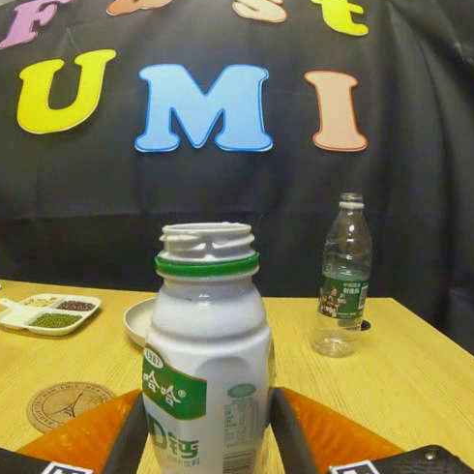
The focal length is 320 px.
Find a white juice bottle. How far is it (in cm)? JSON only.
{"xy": [207, 373], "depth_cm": 10.2}
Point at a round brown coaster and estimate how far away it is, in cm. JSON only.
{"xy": [69, 403], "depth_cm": 23.9}
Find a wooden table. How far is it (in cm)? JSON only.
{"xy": [439, 392], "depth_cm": 25.3}
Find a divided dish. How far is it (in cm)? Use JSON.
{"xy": [49, 312], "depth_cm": 45.4}
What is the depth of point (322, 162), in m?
0.730
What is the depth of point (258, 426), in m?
0.115
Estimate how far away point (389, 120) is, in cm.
69.2
